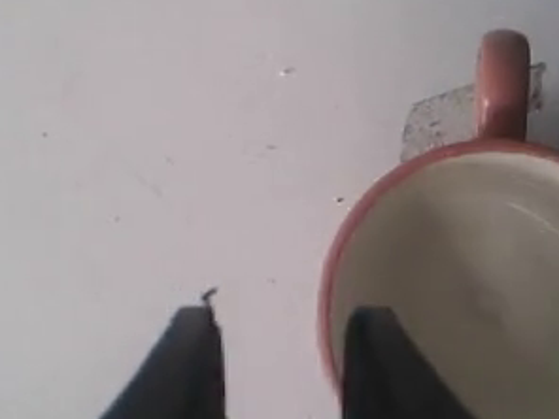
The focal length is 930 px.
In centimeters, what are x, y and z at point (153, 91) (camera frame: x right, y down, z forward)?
(-4.4, -4.1, 32.2)

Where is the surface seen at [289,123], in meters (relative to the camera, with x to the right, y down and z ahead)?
(0.004, -0.029, 0.313)

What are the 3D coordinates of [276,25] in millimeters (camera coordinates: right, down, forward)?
(-1, -63, 316)

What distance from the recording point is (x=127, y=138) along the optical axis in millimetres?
323

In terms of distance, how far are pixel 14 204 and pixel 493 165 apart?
175 millimetres

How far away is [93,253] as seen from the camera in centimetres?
32.2

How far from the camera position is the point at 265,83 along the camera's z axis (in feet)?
1.03

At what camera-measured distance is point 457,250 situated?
298mm

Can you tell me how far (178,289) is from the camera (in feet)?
1.04

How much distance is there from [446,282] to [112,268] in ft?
0.37

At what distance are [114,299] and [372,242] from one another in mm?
108

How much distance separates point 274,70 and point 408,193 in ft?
0.29

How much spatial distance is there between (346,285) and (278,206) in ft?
0.27

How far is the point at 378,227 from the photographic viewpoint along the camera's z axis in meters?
0.25

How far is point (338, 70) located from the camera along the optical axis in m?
0.31

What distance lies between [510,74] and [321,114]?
0.10 metres

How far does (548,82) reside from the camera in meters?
0.30

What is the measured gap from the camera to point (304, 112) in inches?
12.30
